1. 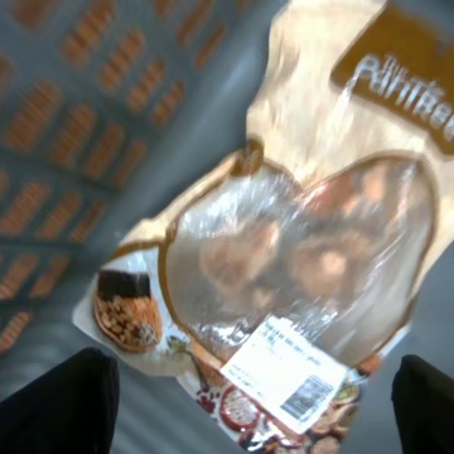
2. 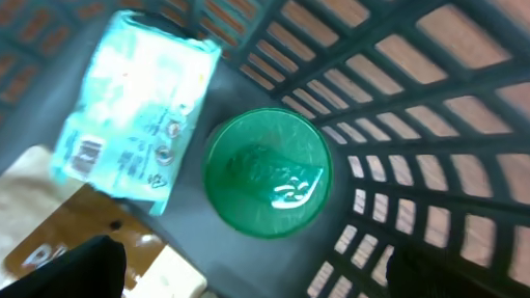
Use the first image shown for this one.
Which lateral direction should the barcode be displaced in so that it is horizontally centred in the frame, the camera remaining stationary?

left

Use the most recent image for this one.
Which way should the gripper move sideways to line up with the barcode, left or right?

left

